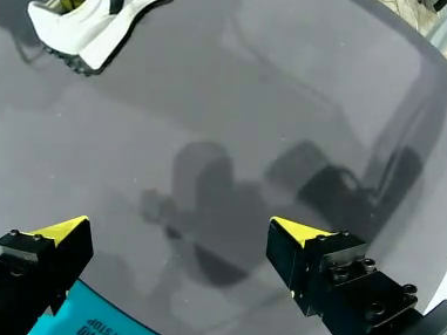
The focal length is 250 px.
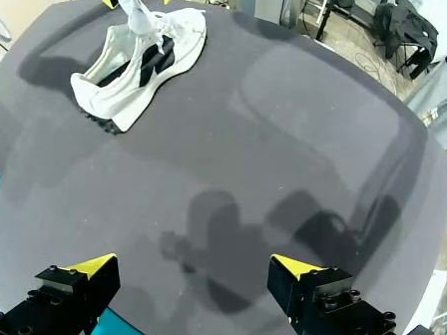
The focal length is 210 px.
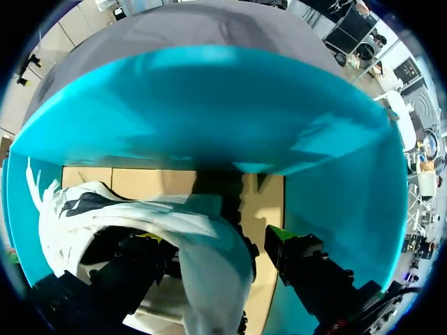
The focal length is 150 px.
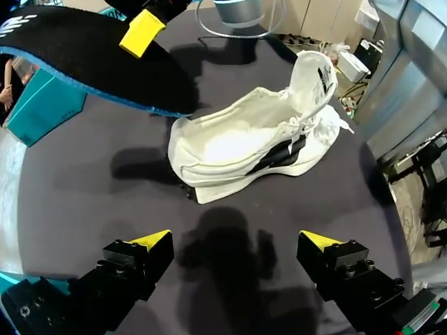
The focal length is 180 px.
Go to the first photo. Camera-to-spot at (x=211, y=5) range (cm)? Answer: 30.2 centimetres
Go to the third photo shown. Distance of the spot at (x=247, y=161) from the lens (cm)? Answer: 11.2 centimetres
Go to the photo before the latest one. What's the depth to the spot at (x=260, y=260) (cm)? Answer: 14.5 centimetres
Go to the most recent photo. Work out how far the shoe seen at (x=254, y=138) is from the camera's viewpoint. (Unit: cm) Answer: 26.7 centimetres
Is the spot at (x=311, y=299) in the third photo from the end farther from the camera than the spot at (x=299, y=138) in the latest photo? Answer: no
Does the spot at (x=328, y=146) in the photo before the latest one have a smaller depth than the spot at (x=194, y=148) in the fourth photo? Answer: yes
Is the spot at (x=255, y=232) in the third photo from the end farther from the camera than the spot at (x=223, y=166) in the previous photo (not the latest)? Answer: yes
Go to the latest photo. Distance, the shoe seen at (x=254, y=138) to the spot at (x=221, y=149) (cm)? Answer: 6.7 centimetres
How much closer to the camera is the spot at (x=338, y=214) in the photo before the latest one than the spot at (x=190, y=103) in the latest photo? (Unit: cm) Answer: 7.1 centimetres
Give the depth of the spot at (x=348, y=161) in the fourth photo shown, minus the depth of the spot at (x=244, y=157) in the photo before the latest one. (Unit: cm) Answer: 17.5 centimetres
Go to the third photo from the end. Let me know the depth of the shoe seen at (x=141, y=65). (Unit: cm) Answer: 26.6 centimetres
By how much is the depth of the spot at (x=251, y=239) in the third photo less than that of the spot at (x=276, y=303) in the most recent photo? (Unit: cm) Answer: 4.0 centimetres
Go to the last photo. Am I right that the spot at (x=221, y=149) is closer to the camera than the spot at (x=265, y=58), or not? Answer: yes
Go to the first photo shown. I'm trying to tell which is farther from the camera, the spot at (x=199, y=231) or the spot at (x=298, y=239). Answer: the spot at (x=199, y=231)
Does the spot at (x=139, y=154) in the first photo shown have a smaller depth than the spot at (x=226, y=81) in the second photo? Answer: yes
